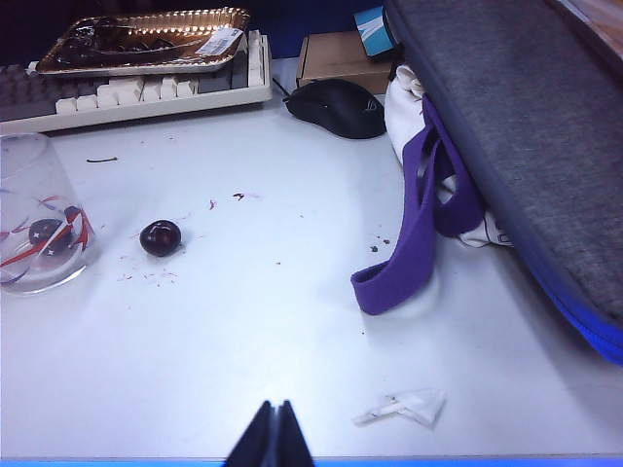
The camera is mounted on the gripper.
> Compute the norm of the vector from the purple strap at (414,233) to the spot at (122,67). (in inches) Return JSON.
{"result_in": 16.2}
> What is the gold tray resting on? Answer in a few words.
A keyboard
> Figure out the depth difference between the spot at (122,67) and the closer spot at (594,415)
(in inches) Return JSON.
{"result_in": 11.5}
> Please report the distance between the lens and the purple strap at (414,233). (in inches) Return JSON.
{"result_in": 10.3}
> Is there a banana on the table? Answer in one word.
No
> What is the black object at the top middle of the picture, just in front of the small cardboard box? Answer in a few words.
A computer mouse
